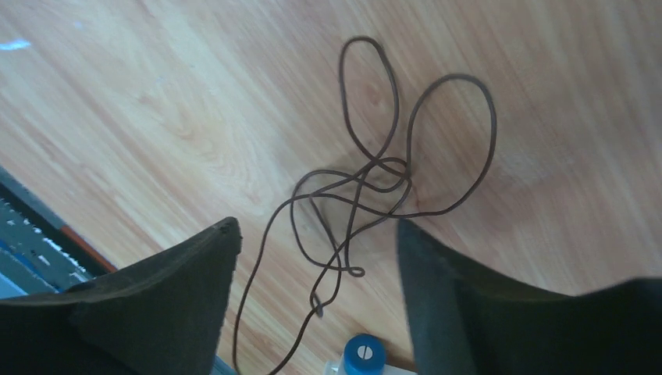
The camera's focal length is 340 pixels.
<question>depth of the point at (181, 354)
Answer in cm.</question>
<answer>About 9.2 centimetres</answer>
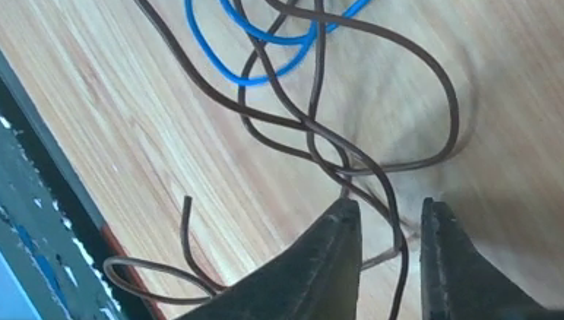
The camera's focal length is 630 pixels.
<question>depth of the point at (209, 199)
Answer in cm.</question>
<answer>About 22.7 centimetres</answer>
